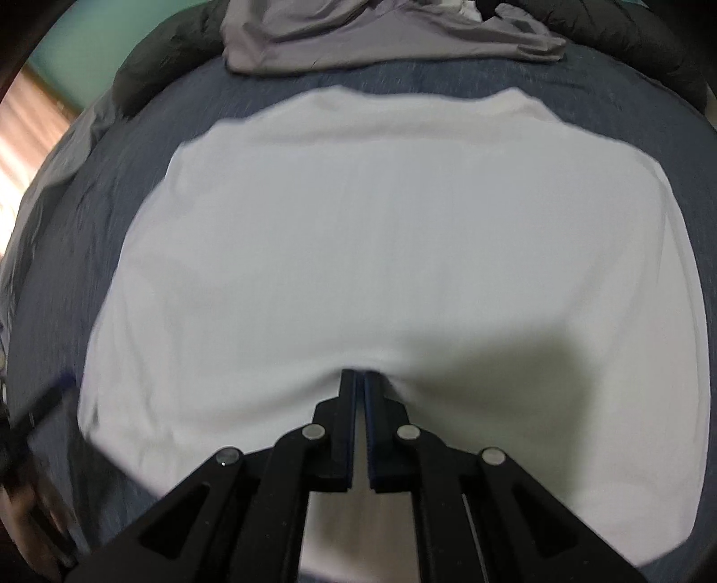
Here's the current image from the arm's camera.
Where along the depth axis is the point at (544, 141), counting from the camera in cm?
It's roughly 11.1cm from the lens.
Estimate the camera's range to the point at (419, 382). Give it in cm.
Maybe 9.4cm.
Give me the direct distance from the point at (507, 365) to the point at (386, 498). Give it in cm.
Looks like 6.5cm.
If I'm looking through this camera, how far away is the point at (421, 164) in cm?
Its depth is about 12.2cm.
